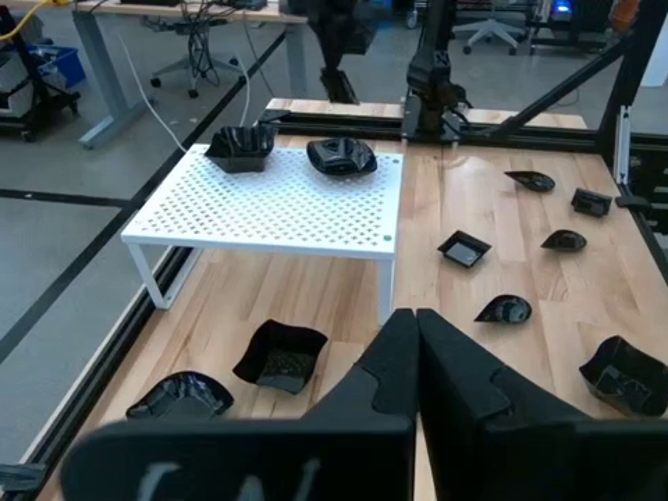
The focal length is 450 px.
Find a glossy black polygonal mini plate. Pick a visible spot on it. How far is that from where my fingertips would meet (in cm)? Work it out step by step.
Where the fingertips would meet: pixel (418, 333), depth ≈ 11.0 cm
Glossy black polygonal mini plate: pixel (188, 397), depth ≈ 48.3 cm
Forward = object depth - fingertip depth = 48.3 - 11.0 = 37.3 cm
Right of the fingertips ≈ -21.3 cm
Down from the fingertips ≈ 13.5 cm
Straight-line distance = sqrt(forward^2 + right^2 + down^2) = sqrt(37.3^2 + (-21.3)^2 + 13.5^2) = 45.0 cm
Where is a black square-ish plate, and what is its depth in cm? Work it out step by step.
Location: (464, 249)
Opposite edges: (446, 240), (480, 257)
Apparent span = sqrt((480 - 446)^2 + (257 - 240)^2) = 38 px
True span ≈ 5.9 cm
Depth = focal length * true span / apparent span = 450 * 5.9 / 38 = 69.9 cm
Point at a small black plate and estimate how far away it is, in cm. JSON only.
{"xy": [507, 311], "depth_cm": 60.3}
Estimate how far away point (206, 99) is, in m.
3.046
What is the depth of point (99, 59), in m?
2.403
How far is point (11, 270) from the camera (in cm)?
184.7
